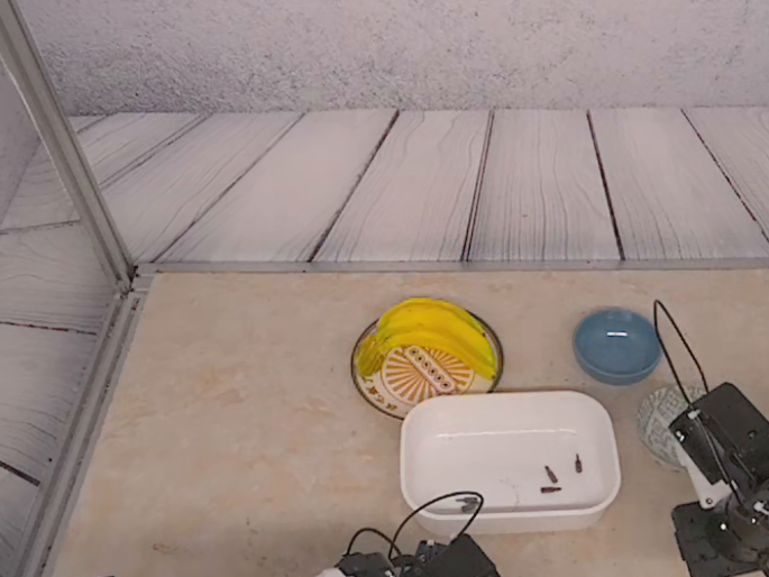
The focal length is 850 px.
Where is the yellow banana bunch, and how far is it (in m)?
(417, 321), 1.093 m
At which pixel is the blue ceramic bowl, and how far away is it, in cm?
(616, 348), 111.3 cm
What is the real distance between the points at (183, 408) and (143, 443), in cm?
6.5
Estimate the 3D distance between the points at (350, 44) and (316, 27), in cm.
4.4
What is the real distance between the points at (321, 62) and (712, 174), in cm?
53.6
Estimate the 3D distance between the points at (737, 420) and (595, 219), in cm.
60.2
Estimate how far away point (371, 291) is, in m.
1.214
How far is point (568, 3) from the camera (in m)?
0.978
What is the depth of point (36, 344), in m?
1.050
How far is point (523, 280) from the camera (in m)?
1.220
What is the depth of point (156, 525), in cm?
97.5
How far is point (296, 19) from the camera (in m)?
0.989
